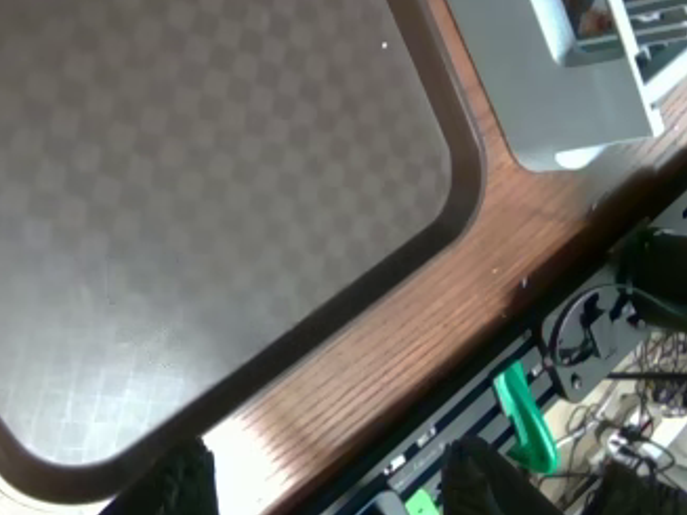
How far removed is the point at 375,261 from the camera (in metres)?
0.384

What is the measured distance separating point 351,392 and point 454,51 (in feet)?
0.677

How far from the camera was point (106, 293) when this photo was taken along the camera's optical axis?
1.022 ft

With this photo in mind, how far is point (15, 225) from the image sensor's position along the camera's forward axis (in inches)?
11.34

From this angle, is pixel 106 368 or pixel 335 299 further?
pixel 335 299

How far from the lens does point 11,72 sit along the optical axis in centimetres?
27.9

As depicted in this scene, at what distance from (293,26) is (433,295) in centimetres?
17.6

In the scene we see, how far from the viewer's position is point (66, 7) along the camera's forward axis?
0.287 meters

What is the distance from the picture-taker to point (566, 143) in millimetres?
391

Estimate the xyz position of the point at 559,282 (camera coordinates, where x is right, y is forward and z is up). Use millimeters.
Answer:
(143, 458, -16)

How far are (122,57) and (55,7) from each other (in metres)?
0.034

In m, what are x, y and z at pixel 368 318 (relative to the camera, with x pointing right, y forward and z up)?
(0.014, 0.391, -0.034)

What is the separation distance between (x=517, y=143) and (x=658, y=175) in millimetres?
152

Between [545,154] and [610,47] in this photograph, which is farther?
[545,154]

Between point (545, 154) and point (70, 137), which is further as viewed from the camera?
point (545, 154)

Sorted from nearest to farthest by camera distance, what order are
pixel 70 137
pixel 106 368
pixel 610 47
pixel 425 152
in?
pixel 70 137 < pixel 106 368 < pixel 610 47 < pixel 425 152

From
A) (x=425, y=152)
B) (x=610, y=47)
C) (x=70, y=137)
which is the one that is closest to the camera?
(x=70, y=137)

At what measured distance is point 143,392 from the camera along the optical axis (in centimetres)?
32.6

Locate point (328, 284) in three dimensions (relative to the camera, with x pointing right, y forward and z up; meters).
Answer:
(-0.008, 0.371, -0.014)

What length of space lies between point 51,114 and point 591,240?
35.6cm

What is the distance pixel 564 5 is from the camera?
1.147 ft

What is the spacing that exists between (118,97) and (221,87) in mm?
50

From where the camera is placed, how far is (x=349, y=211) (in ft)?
1.222
